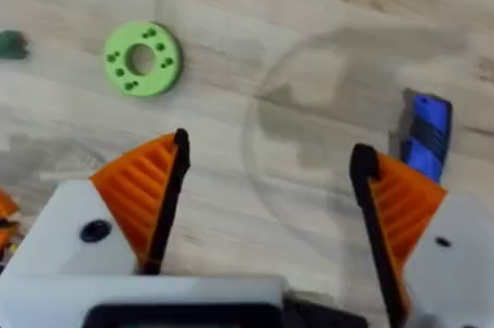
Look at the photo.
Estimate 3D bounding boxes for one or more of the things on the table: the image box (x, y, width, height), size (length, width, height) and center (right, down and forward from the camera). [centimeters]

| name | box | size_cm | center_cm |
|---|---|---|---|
| green plastic ring | [103, 22, 79, 74] | [9.1, 8.4, 2.0] | [-12.1, -12.3, 46.4] |

